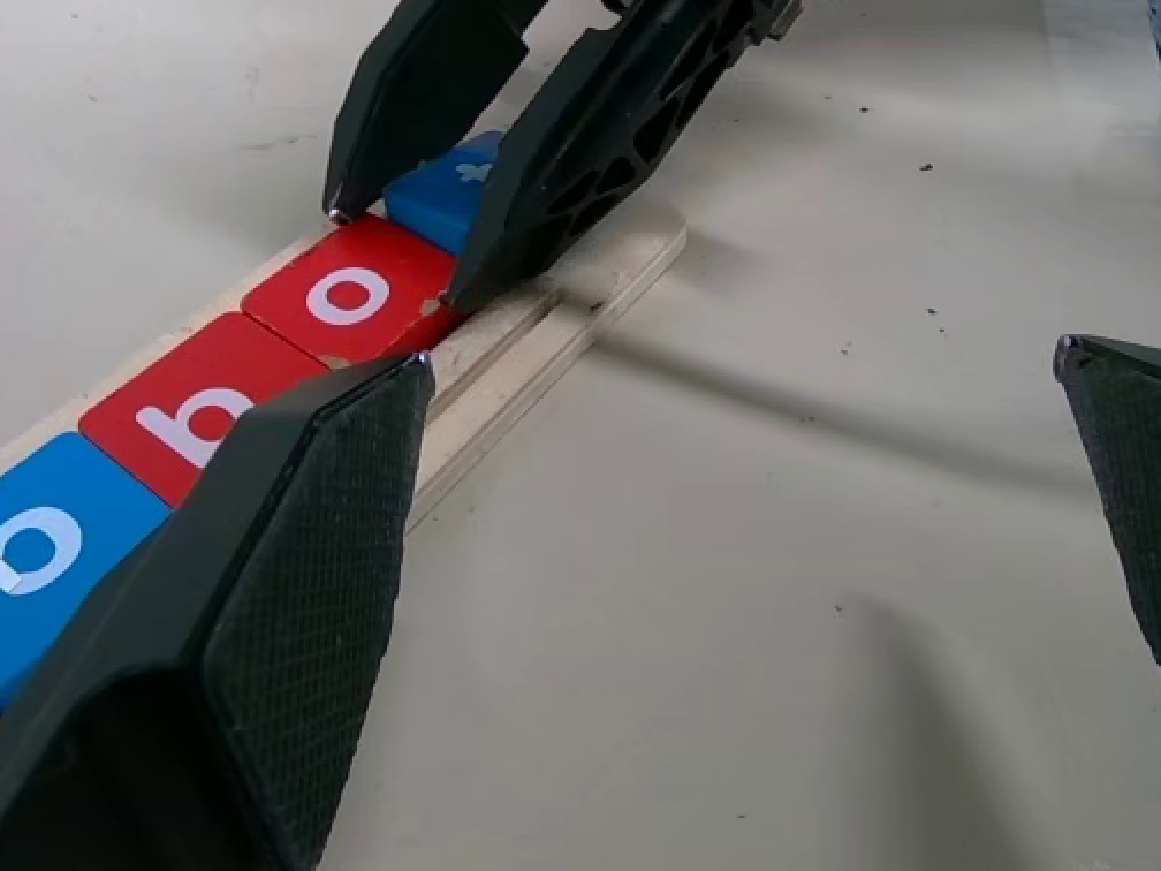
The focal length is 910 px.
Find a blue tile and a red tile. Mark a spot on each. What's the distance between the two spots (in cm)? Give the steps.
Blue tile: at (19, 554), depth ≈ 12.4 cm
Red tile: at (169, 418), depth ≈ 14.2 cm
Offset across the image ≈ 2.1 cm
Depth offset = 14.2 - 12.4 = 1.8 cm
Straight-line distance = √(offset across the image² + depth offset²) = √(2.1² + 1.8²) = 2.8 cm
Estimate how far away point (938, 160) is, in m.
0.211
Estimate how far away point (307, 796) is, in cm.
6.8
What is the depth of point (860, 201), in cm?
20.1
